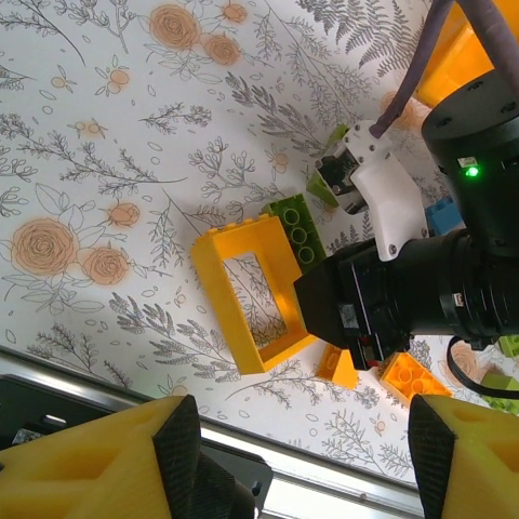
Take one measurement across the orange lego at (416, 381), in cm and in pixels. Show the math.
Real size ~ 3.3 cm
Endpoints: (400, 399), (426, 370)
Size in the image = sqrt((426 - 400)**2 + (399 - 370)**2) = 39 px
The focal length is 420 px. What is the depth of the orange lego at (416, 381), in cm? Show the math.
Distance from the camera = focal length * real size / size in the image = 420 * 3.3 / 39 = 35.5 cm
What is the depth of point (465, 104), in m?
0.166
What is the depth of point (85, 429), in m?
0.074
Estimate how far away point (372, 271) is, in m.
0.231
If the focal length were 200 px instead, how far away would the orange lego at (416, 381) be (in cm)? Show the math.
Distance from the camera = focal length * real size / size in the image = 200 * 3.3 / 39 = 16.9 cm
